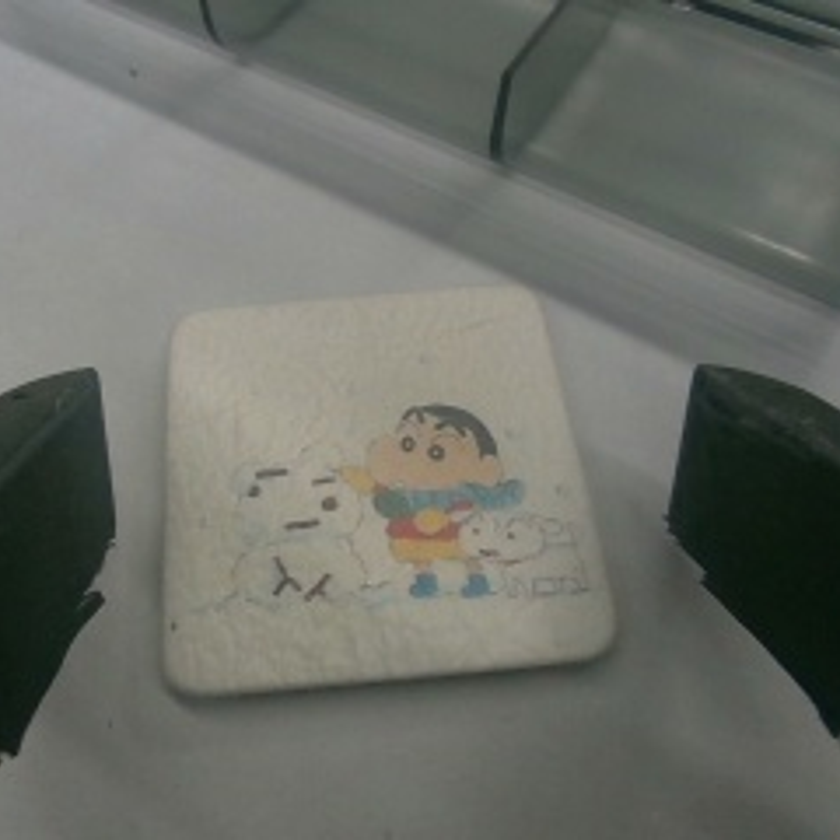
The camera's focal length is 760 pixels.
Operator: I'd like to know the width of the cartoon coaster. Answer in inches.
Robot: 2.2 inches
